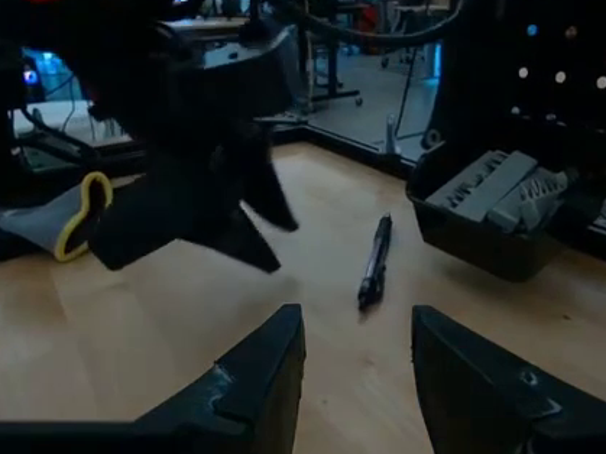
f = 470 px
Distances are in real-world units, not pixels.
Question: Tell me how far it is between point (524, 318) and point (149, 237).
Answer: 0.222 m

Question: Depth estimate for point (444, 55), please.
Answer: 0.354 m

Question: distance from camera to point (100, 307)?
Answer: 0.303 m

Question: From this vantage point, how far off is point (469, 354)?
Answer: 0.076 m

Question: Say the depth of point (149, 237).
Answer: 0.229 m

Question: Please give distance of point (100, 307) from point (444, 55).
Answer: 0.302 m

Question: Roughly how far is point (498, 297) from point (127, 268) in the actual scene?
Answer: 0.260 m

